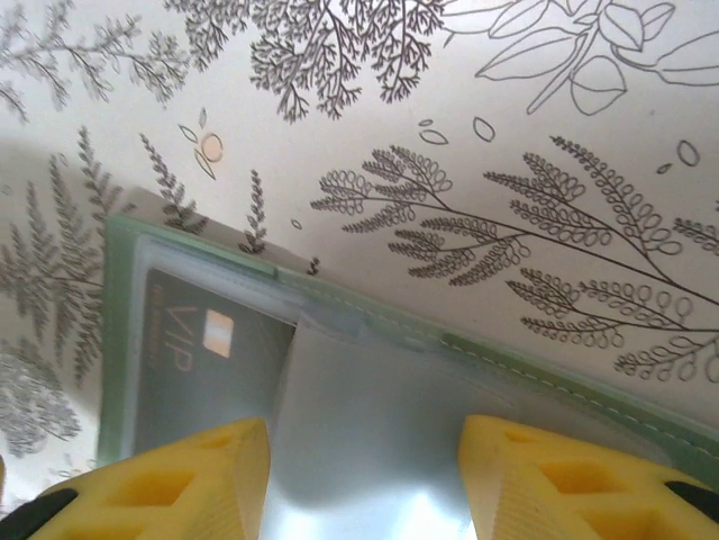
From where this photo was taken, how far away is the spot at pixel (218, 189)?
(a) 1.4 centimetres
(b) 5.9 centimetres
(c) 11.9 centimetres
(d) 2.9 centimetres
c
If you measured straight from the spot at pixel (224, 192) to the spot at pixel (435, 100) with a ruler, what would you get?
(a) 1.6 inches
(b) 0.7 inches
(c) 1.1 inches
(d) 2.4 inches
d
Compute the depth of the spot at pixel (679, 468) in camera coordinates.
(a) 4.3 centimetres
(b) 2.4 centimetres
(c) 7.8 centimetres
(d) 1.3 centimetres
c
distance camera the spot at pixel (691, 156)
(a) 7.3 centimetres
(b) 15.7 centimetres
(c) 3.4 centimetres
a
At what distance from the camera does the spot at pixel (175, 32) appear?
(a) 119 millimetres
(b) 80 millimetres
a
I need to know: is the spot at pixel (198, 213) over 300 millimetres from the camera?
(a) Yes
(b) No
b
